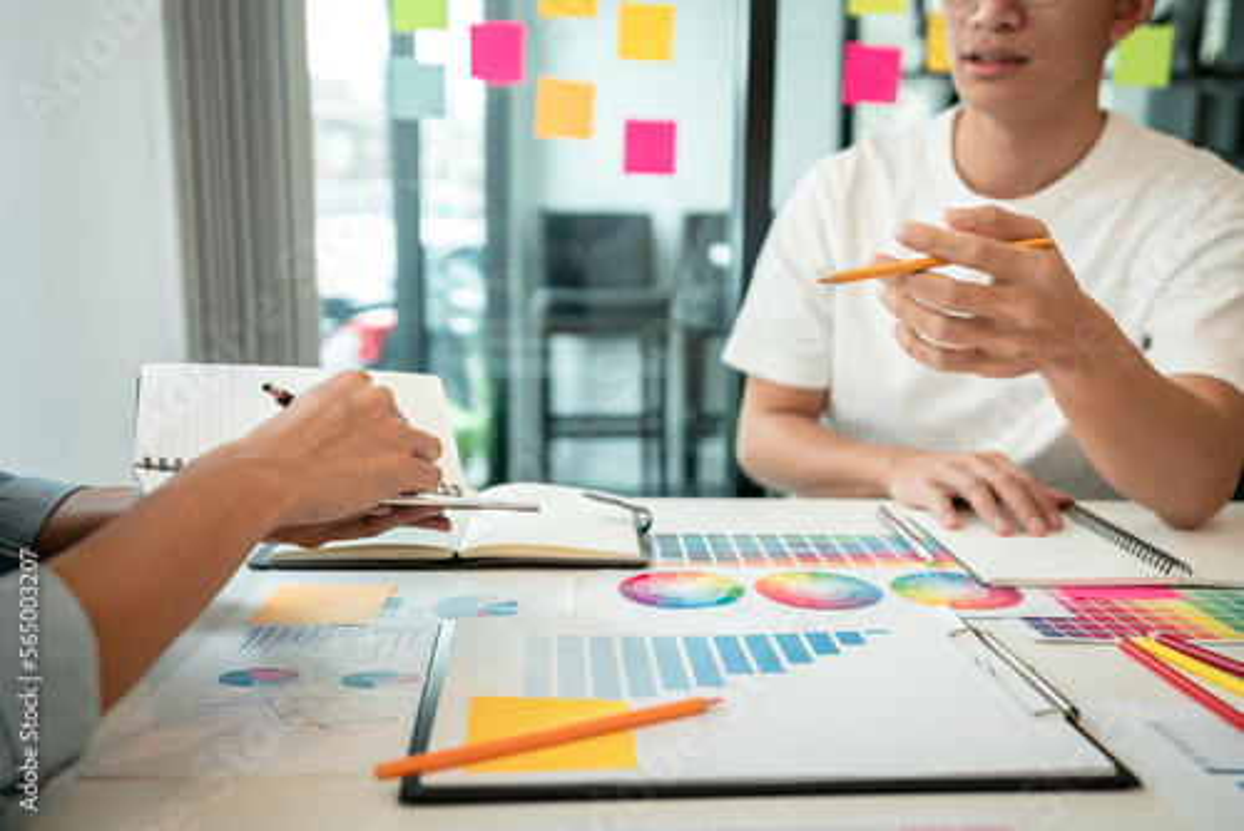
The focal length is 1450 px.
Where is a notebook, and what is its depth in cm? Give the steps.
Pixel: (498, 538)
Edge pixels: (250, 563), (648, 523)
Span in pixels = sqrt((648 - 250)^2 + (563 - 523)^2) = 400 px
Actual span: about 25.0 cm
Depth = focal length * actual span / span in pixels = 1450 * 25.0 / 400 = 90.6 cm
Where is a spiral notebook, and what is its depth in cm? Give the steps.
Pixel: (245, 404)
Edge pixels: (140, 404), (538, 508)
Span in pixels = sqrt((538 - 140)^2 + (508 - 404)^2) = 411 px
Actual span: about 23.6 cm
Depth = focal length * actual span / span in pixels = 1450 * 23.6 / 411 = 83.3 cm
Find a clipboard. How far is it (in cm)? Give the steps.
Pixel: (777, 752)
Edge pixels: (424, 712), (1135, 777)
Span in pixels = sqrt((1135 - 424)^2 + (777 - 712)^2) = 714 px
Actual span: about 31.9 cm
Depth = focal length * actual span / span in pixels = 1450 * 31.9 / 714 = 64.8 cm
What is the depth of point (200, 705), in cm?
68.2
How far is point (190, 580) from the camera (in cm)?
64.1
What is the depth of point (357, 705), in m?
0.685
